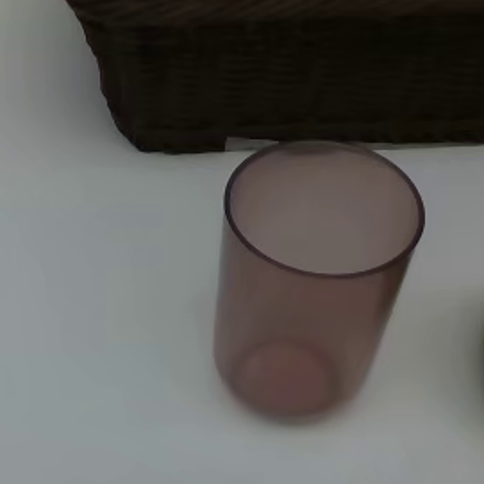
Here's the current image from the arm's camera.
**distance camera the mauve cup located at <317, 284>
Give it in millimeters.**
358 millimeters

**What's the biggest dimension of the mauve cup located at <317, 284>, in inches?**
4.3 inches

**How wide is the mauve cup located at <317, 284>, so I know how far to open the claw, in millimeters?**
64 millimeters

